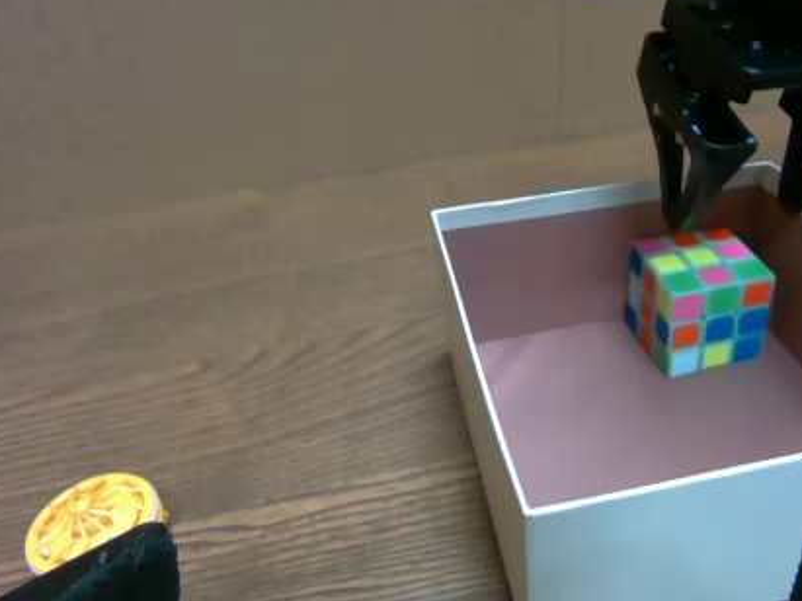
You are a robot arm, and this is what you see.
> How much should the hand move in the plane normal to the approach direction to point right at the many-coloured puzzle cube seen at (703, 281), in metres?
right 0.109 m, then down 0.046 m
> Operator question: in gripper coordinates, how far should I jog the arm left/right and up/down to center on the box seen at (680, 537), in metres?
right 0.060 m, then down 0.072 m
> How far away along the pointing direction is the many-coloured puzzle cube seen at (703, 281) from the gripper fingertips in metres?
0.228 m
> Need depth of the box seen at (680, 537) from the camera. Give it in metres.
0.197 m
